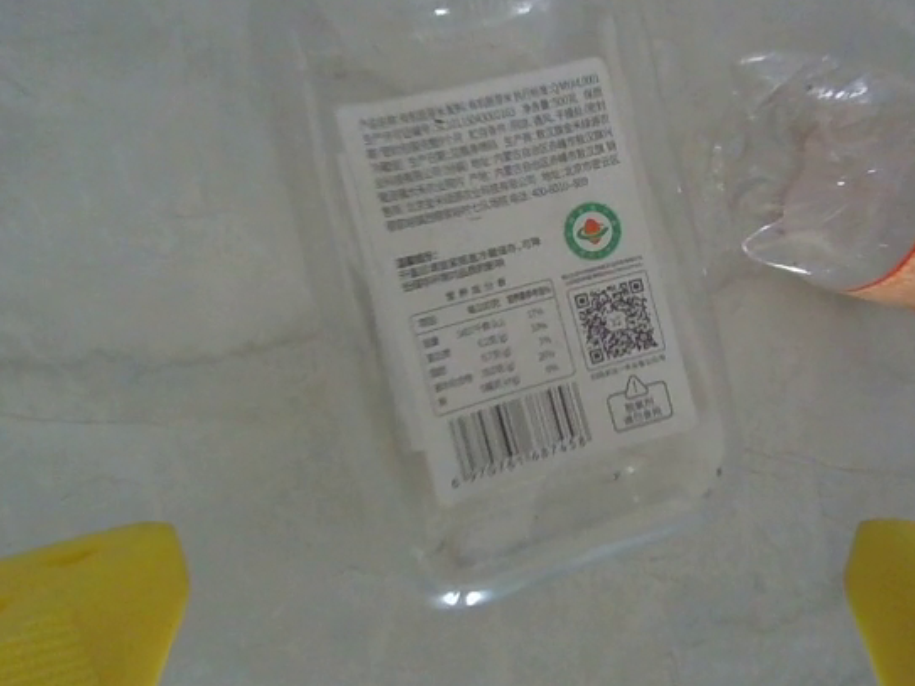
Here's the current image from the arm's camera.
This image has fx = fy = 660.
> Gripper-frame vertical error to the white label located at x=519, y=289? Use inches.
up by 0.5
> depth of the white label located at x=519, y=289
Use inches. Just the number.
5.6
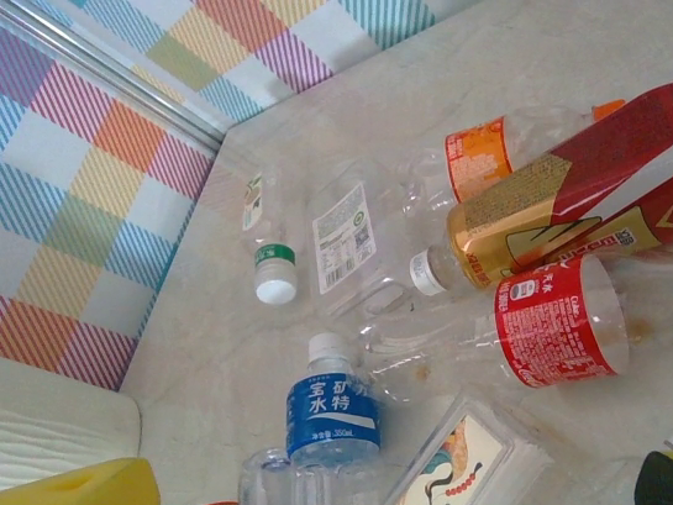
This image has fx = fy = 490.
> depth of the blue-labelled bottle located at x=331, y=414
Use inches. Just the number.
12.2
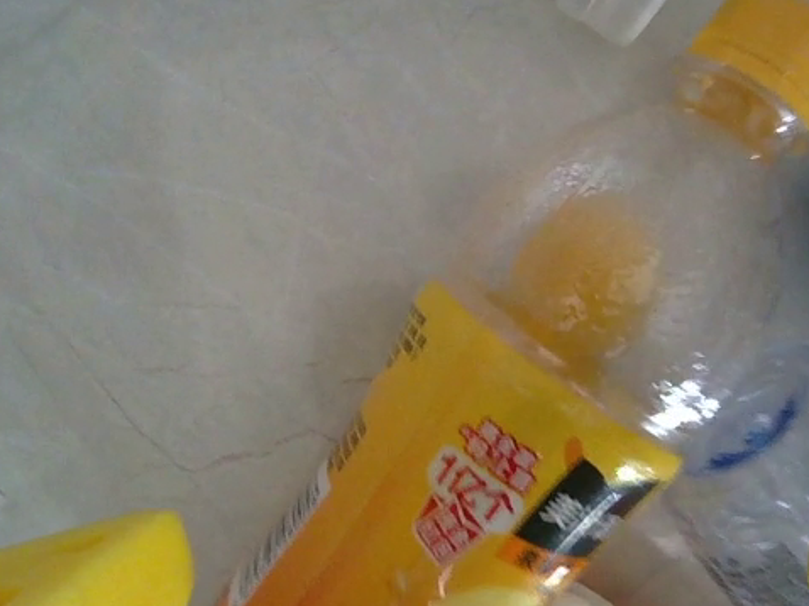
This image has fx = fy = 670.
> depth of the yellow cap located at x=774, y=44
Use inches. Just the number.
4.8
